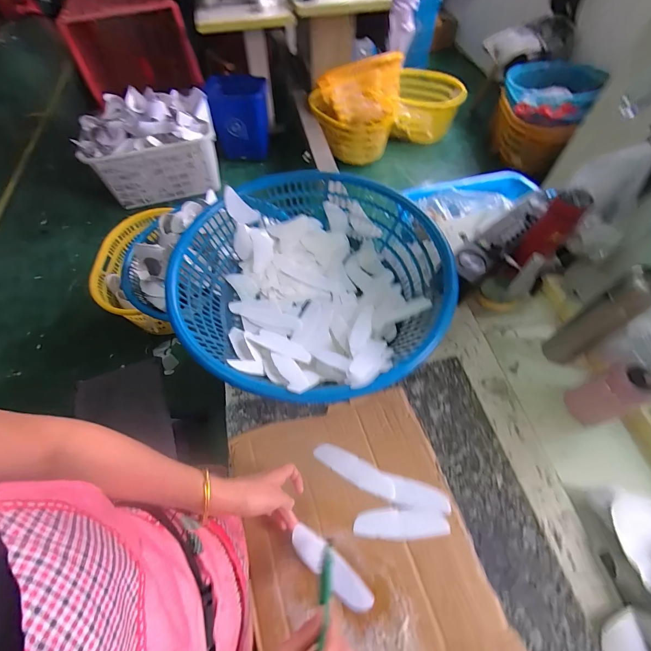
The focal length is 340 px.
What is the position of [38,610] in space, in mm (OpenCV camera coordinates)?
(-146, 144, 170)

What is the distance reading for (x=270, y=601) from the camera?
468 millimetres

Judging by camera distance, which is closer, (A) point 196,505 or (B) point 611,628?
(A) point 196,505

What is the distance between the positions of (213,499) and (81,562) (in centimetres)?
22.0

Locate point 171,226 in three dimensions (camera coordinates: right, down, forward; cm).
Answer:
(-49.6, -31.8, 104.3)

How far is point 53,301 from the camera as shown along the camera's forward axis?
169.9 centimetres

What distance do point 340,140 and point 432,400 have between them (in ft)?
6.993

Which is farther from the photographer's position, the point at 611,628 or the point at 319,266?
the point at 319,266

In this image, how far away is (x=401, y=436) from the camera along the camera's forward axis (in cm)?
57.6

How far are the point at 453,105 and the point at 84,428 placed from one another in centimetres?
261.6

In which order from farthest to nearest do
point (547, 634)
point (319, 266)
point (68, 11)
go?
point (68, 11) > point (319, 266) > point (547, 634)

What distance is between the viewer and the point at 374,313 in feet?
2.256

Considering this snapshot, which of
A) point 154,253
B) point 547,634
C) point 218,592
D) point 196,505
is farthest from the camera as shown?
point 154,253

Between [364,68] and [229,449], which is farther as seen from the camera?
[364,68]

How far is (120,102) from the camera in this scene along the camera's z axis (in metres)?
1.787

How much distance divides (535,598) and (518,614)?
0.032 m

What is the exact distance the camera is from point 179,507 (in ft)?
1.348

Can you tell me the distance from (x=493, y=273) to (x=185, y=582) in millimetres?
767

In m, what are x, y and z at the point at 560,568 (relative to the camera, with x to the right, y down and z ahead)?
(0.334, 0.344, 0.506)

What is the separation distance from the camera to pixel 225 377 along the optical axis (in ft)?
1.691

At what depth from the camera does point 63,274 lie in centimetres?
174.7

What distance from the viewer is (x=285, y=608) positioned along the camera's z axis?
0.460m

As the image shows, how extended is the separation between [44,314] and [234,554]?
1841mm
